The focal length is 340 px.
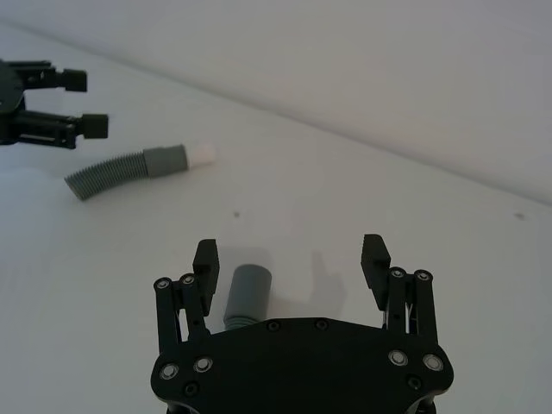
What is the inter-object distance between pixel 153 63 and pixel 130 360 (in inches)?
14.75

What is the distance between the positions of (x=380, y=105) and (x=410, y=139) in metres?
0.050

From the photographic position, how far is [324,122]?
401 mm

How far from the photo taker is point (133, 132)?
1.180 feet

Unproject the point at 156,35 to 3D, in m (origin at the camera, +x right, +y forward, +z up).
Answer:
(-0.148, 0.412, 0.210)

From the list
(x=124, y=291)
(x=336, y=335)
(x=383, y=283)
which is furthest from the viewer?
(x=124, y=291)

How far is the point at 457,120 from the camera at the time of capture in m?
0.320

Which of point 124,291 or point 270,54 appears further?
point 270,54

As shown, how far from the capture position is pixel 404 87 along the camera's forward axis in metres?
0.322

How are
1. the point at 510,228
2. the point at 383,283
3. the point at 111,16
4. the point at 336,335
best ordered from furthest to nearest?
the point at 111,16 → the point at 510,228 → the point at 383,283 → the point at 336,335

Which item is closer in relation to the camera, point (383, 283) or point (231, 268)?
point (383, 283)

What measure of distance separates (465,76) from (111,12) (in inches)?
16.15

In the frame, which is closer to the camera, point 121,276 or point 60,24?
point 121,276

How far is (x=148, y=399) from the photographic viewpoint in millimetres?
208

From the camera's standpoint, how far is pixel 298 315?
251mm

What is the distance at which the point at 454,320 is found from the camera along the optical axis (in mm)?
256

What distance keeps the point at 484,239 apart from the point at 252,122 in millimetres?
266

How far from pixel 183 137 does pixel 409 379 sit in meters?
0.325

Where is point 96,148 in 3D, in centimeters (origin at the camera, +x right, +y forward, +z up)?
(-18.3, 34.0, 5.9)

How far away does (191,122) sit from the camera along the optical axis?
380 mm

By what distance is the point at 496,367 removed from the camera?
9.27 inches

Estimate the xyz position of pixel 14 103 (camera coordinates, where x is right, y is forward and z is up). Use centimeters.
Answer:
(-16.7, 21.2, 6.5)

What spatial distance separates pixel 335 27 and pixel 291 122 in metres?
0.117
